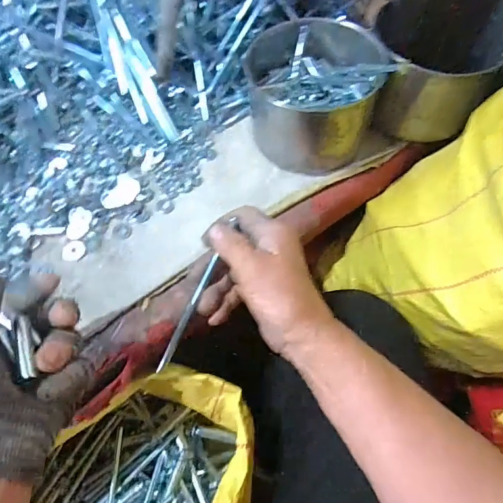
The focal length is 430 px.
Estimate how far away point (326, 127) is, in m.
0.402
